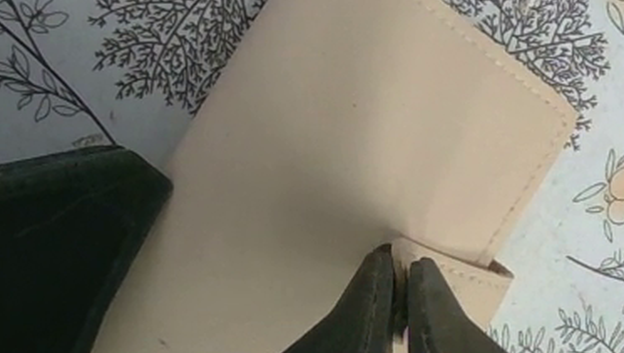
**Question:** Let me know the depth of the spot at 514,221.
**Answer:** About 16.4cm

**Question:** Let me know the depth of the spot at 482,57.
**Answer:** About 15.1cm

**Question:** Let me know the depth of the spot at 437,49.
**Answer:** About 14.9cm

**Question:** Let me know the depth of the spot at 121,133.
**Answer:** About 15.1cm

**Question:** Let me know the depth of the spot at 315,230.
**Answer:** About 15.5cm

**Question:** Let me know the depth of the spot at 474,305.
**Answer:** About 16.8cm

